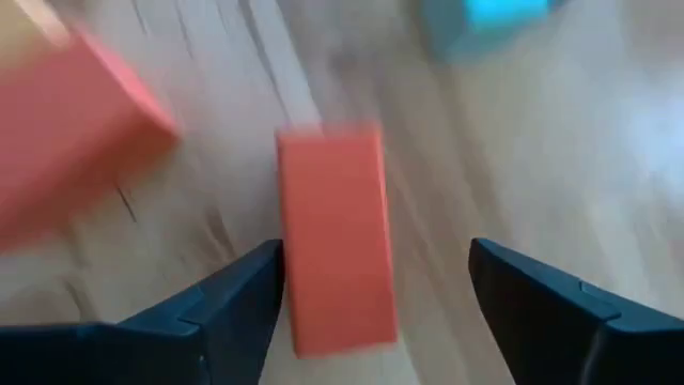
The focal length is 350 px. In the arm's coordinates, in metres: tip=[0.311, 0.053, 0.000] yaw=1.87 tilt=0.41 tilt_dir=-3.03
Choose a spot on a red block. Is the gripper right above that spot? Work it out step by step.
Red block: at (333, 201)
Spot straight below the gripper: (383, 252)
Offset right in the image ~ -0.016 m
Offset up in the image ~ 0.015 m
Image right, in the arm's axes = (cos(yaw), sin(yaw)) = (cos(1.87), sin(1.87)) = (-0.295, 0.956)
Image up, in the arm's axes = (-sin(yaw), cos(yaw)) = (-0.956, -0.295)
Move = offset right * image right + offset up * image up = -0.016 * (-0.295, 0.956) + 0.015 * (-0.956, -0.295) = (-0.010, -0.020) m
New position = tip + move = (0.311, 0.053) + (-0.010, -0.020) = (0.301, 0.033) m
Distance to move = sqrt((-0.010)**2 + (-0.020)**2) = 0.022 m
Lined up (within 0.02 m)? 0.022 >= 0.02, so no
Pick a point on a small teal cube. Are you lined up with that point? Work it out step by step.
Small teal cube: at (471, 25)
Spot straight below the gripper: (383, 252)
Offset right in the image ~ 0.025 m
Offset up in the image ~ 0.069 m
Image right, in the arm's axes = (cos(yaw), sin(yaw)) = (cos(1.87), sin(1.87)) = (-0.295, 0.956)
Image up, in the arm's axes = (-sin(yaw), cos(yaw)) = (-0.956, -0.295)
Move = offset right * image right + offset up * image up = 0.025 * (-0.295, 0.956) + 0.069 * (-0.956, -0.295) = (-0.073, 0.004) m
New position = tip + move = (0.311, 0.053) + (-0.073, 0.004) = (0.238, 0.057) m
Distance to move = sqrt((-0.073)**2 + 0.004**2) = 0.073 m
Lined up (within 0.02 m)? 0.073 >= 0.02, so no
